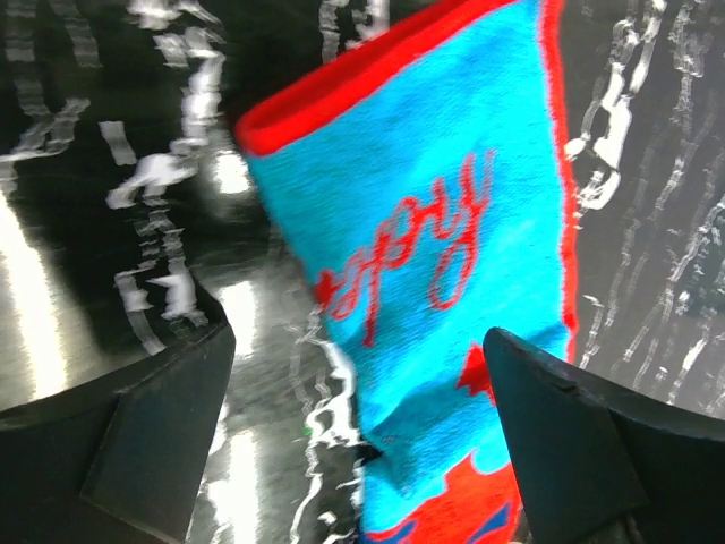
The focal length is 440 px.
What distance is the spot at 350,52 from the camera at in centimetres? 12.9 cm.
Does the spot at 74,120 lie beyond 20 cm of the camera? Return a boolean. False
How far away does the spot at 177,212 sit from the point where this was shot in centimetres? 12.8 cm.
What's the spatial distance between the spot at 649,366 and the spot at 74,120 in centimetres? 36.9 cm.
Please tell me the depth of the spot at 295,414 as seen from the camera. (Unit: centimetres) 18.5 cm.
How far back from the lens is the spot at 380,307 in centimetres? 16.8 cm.
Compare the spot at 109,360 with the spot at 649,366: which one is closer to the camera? The spot at 109,360.
